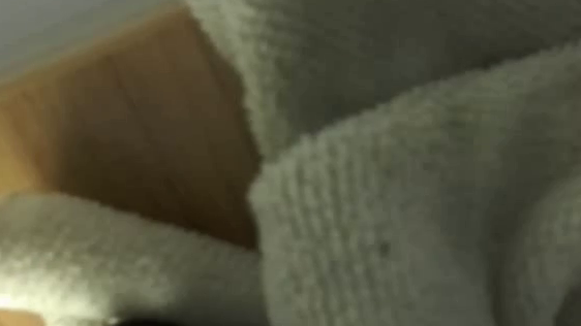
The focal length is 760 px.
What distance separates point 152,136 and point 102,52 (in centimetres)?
1.6

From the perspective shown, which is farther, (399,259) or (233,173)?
(233,173)

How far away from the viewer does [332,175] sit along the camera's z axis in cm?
10.2

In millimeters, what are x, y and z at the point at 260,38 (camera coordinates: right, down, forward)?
(-4, -18, 109)

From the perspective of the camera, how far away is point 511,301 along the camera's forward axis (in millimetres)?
108

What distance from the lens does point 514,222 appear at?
10.9 cm

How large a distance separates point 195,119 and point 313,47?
26mm

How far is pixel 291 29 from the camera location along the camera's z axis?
4.32 inches

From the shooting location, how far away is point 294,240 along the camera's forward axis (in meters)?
0.102

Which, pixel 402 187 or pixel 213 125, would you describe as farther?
pixel 213 125

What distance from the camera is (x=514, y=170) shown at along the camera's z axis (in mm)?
109

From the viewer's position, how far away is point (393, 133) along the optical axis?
0.104 metres

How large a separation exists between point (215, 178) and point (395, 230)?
0.041 metres

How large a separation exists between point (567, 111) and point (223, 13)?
5.1 cm

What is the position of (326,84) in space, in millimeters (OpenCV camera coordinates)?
(5, -12, 114)

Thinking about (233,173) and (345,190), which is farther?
(233,173)

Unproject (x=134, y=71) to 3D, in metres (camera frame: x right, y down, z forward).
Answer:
(-0.025, -0.015, 0.125)

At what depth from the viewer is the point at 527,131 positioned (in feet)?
0.356

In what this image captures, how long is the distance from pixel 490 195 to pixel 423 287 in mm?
18

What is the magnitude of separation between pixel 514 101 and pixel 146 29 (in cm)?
5.8

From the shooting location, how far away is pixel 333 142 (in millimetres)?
104
